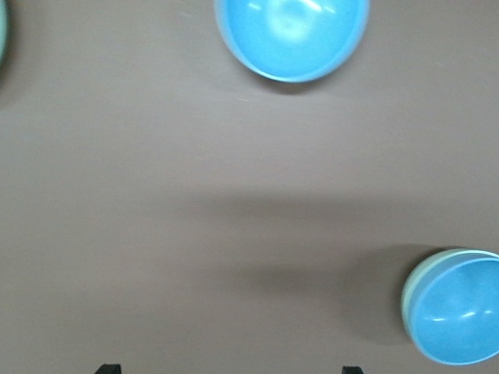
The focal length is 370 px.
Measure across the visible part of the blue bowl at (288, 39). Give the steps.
Real size ≈ 12.6 cm
Opposite edges: (225, 40), (359, 40)
Size in pixels = 359 - 225 = 134 px
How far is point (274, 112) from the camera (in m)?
0.414
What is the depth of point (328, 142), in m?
0.421
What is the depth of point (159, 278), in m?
0.470
